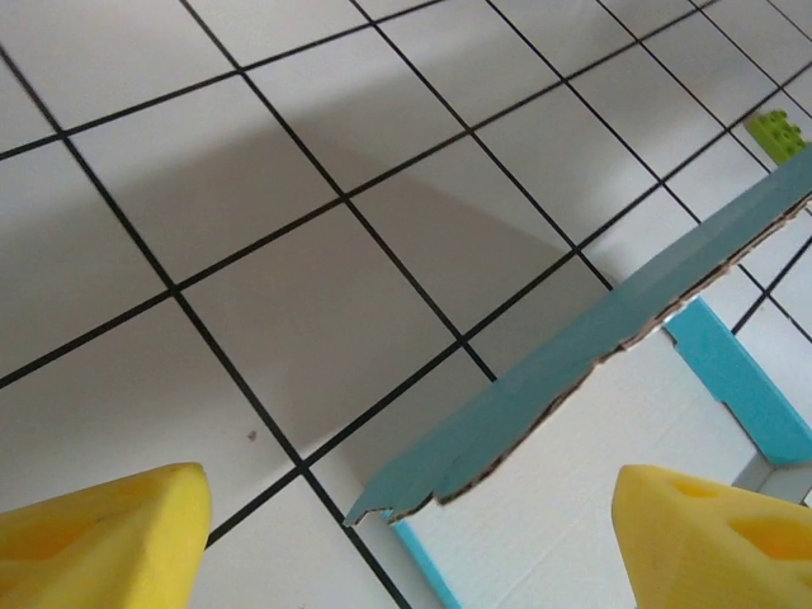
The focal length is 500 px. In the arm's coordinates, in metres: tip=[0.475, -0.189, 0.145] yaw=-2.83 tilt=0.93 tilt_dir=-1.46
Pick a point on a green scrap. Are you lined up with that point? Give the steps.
Green scrap: pixel (779, 138)
Where the gripper would land if lowered vertically: (326, 521)
Gap right in the picture ≈ 0.329 m
Gap up in the picture ≈ 0.273 m
Picture right, in the arm's axes = (cos(yaw), sin(yaw)) = (cos(-2.83), sin(-2.83)) = (-0.952, -0.307)
Picture up, in the arm's axes = (-sin(yaw), cos(yaw)) = (0.307, -0.952)
Move = gap right · picture right + gap up · picture up = 0.329 · (-0.952, -0.307) + 0.273 · (0.307, -0.952) = (-0.229, -0.361) m
New position = tip + move = (0.475, -0.189) + (-0.229, -0.361) = (0.246, -0.550) m
Distance to move = √((-0.229)² + (-0.361)²) = 0.428 m
Lined up (within 0.02 m)? 0.428 ≥ 0.02, so no
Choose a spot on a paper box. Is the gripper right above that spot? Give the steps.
Paper box: pixel (520, 468)
Where the gripper would land if lowered vertically: (326, 521)
Gap right in the picture ≈ 0.092 m
Gap up in the picture ≈ 0.024 m
Picture right, in the arm's axes = (cos(yaw), sin(yaw)) = (cos(-2.83), sin(-2.83)) = (-0.952, -0.307)
Picture up, in the arm's axes = (-sin(yaw), cos(yaw)) = (0.307, -0.952)
Move = gap right · picture right + gap up · picture up = 0.092 · (-0.952, -0.307) + 0.024 · (0.307, -0.952) = (-0.080, -0.051) m
New position = tip + move = (0.475, -0.189) + (-0.080, -0.051) = (0.395, -0.240) m
Distance to move = √((-0.080)² + (-0.051)²) = 0.095 m
Lined up (within 0.02 m)? 0.095 ≥ 0.02, so no
